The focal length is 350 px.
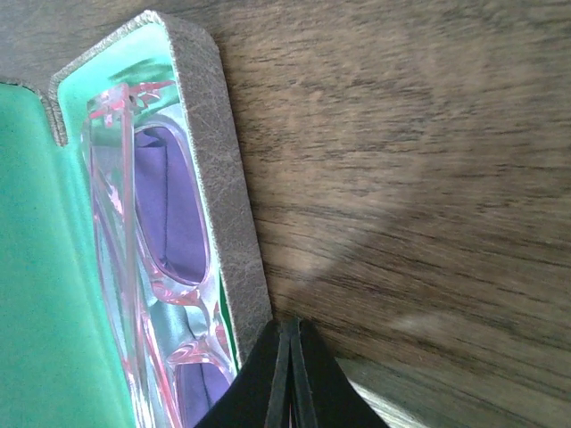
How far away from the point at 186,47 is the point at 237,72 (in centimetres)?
1.6

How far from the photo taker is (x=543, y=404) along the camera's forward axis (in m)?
0.07

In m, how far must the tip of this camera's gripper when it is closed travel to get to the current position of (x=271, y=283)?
0.02

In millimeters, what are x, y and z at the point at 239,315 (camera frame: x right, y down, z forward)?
(-11, 25, 85)

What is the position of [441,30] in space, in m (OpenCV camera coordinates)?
(0.027, -0.032, 0.060)

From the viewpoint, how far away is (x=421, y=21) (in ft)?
0.20

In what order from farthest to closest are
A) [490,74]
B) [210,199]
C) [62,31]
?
1. [62,31]
2. [210,199]
3. [490,74]

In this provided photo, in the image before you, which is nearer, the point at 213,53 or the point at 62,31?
the point at 213,53

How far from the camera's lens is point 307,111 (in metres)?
0.08

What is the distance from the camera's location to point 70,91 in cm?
10.8

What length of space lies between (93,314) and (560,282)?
13.3 centimetres

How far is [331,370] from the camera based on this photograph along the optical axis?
65mm

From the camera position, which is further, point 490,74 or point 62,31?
point 62,31

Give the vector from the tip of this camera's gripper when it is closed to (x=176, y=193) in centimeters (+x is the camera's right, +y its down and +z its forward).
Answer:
(-3.3, -4.0, 0.5)

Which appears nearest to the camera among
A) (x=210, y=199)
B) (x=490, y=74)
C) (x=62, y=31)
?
(x=490, y=74)

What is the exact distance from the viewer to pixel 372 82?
69 mm

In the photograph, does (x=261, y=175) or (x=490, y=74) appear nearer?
(x=490, y=74)

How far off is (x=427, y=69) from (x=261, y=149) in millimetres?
43

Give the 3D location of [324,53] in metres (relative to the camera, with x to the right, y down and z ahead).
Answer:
(0.009, -0.034, 0.074)

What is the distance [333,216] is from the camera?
0.270 ft

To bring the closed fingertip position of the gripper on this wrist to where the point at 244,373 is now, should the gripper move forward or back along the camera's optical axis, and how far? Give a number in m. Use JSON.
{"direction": "back", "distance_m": 0.031}

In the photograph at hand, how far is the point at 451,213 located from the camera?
66mm

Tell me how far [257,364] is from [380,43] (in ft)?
0.22

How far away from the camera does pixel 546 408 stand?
0.07m

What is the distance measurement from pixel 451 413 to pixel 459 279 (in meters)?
0.03

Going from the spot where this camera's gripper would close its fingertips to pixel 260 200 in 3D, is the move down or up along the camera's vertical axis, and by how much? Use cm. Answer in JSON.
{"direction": "up", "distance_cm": 3.8}

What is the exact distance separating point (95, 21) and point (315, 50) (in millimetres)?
91
